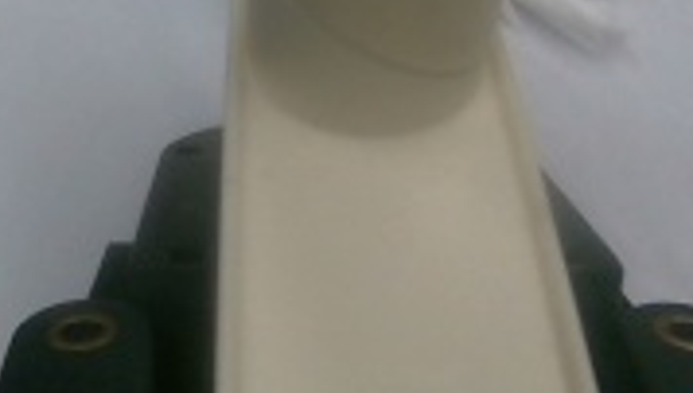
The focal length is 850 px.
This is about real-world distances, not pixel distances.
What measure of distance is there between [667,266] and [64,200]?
124 mm

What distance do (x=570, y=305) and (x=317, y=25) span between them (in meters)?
0.041

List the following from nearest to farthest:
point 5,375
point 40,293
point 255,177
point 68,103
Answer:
point 5,375 → point 255,177 → point 40,293 → point 68,103

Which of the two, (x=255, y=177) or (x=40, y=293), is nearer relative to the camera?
(x=255, y=177)

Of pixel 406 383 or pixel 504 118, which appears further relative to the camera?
pixel 504 118

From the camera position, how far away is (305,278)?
3.18 inches

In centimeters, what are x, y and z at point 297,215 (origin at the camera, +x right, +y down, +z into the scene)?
(-0.5, 0.2, 8.5)

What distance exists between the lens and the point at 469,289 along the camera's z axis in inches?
3.19

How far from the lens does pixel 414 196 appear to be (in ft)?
0.289

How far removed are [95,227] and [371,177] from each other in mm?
97

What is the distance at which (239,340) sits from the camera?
75mm

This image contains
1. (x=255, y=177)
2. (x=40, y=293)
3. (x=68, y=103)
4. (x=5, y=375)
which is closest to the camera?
(x=5, y=375)

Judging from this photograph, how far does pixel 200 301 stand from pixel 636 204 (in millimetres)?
128

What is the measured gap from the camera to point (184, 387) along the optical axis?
0.076 metres

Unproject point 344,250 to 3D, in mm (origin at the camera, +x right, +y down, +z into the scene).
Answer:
(0, 5, 83)

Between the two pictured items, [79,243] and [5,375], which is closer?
[5,375]

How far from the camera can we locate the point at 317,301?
0.259ft

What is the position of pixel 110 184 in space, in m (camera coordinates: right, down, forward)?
(-0.050, -0.002, 0.175)

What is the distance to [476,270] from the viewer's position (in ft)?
0.271

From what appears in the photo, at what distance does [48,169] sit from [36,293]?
0.029m

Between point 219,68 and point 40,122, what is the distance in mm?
42

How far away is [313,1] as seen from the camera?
0.093 meters

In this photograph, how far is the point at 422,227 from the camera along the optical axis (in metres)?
0.086
